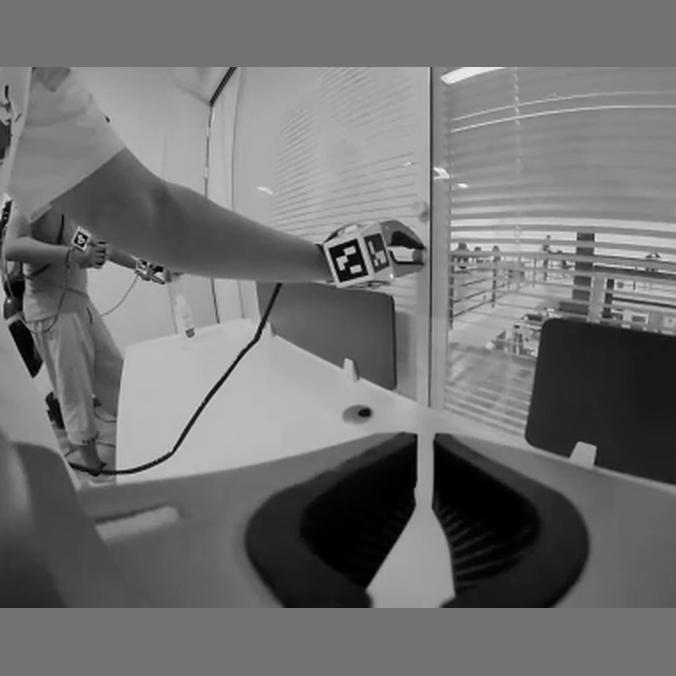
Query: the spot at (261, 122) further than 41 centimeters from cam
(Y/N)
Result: Y
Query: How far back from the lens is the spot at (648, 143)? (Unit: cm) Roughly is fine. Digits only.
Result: 13
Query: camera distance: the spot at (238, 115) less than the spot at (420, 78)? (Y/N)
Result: N
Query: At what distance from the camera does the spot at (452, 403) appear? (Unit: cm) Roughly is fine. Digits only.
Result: 52
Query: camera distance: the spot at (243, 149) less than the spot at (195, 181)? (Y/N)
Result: Y
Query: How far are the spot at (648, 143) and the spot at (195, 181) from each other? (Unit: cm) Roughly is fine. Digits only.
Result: 271
